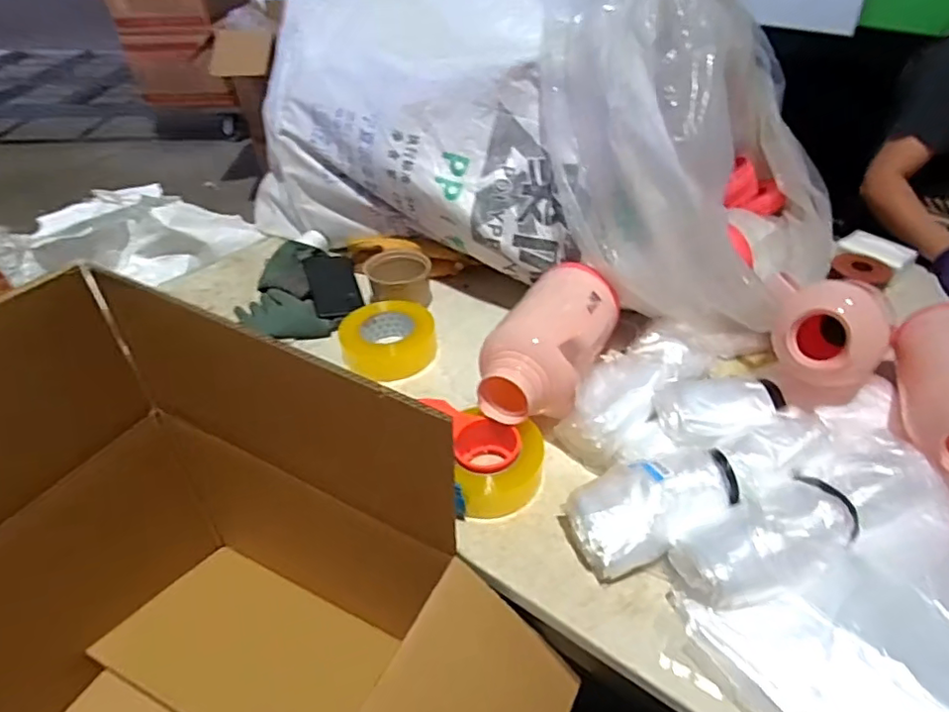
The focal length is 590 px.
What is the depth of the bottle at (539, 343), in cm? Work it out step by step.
Endpoints: (585, 264), (500, 422)
Physical size ~ 23.9 cm
Size in pixels = sqrt((585 - 500)**2 + (422 - 264)**2) = 179 px
Distance = focal length * physical size / size in pixels = 590 * 23.9 / 179 = 78.8 cm
